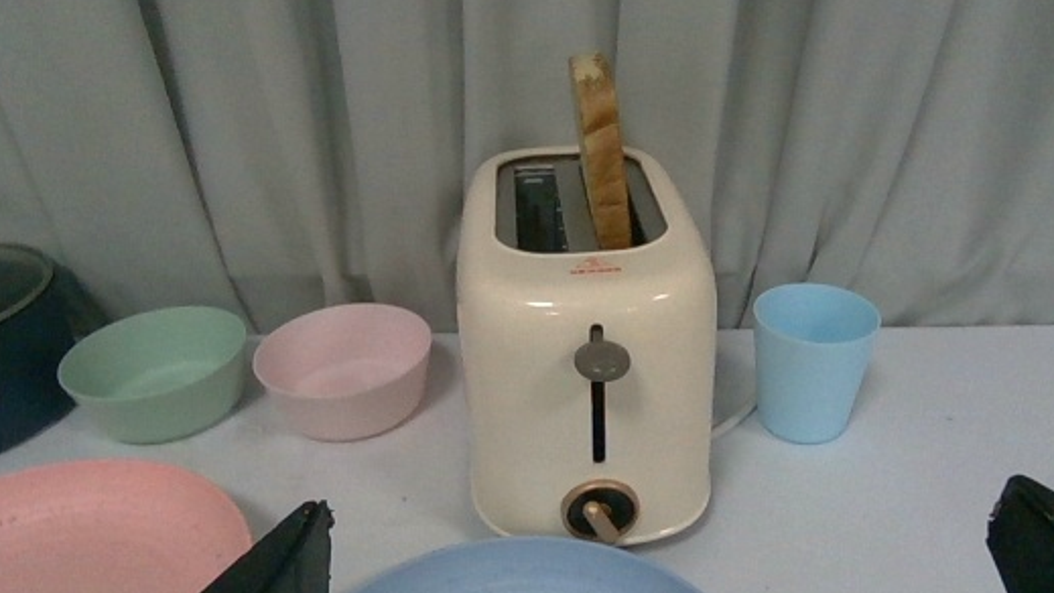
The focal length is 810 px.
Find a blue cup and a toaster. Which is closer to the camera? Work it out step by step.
Blue cup: pixel (795, 384), depth ~ 49.0 cm
Toaster: pixel (587, 344), depth ~ 35.5 cm
Compare the depths: 35.5 < 49.0
Closer to the camera: toaster
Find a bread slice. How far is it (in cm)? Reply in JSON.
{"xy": [591, 76], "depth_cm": 40.6}
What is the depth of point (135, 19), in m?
0.498
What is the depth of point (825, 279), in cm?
59.4
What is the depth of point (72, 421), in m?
0.551
